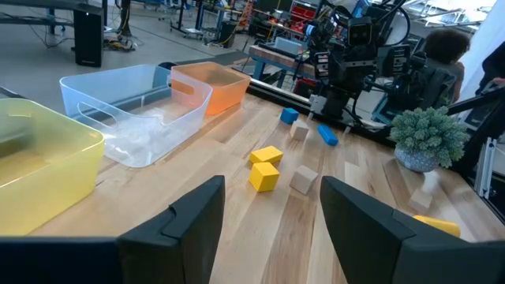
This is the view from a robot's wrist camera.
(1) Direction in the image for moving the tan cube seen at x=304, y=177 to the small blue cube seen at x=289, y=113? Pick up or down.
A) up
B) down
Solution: A
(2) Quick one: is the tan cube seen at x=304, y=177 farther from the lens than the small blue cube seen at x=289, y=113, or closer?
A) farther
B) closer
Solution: B
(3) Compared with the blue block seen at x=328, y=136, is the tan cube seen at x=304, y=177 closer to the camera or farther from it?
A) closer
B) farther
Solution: A
